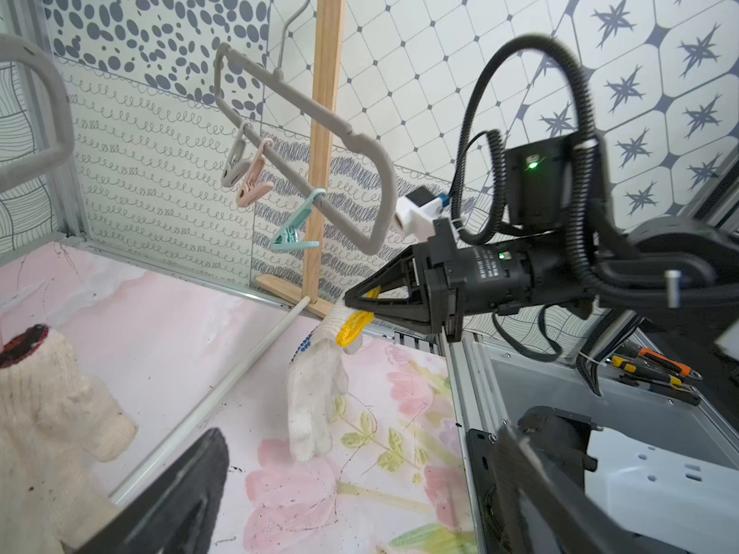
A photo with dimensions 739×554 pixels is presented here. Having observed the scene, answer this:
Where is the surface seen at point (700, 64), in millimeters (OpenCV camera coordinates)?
(408, -245, 390)

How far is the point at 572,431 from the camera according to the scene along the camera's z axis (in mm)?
313

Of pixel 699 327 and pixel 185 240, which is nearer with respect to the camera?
pixel 699 327

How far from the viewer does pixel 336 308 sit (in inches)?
11.45

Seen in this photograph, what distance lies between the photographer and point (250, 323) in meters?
0.495

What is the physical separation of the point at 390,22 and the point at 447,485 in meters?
0.545

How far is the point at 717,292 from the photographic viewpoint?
0.187 metres

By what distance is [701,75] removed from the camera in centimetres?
39.5

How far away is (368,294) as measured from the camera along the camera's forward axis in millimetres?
291

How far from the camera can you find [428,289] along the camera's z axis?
0.234 metres

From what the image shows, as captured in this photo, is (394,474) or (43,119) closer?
(394,474)

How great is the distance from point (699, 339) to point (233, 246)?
0.607 metres

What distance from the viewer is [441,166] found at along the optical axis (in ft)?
1.556

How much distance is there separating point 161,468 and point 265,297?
11.69 inches

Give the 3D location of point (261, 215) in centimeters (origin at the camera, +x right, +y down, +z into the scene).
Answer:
(-19.3, -10.2, 54.4)

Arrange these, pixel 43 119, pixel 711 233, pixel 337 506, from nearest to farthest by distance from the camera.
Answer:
pixel 711 233 < pixel 337 506 < pixel 43 119

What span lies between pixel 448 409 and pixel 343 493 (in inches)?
7.85
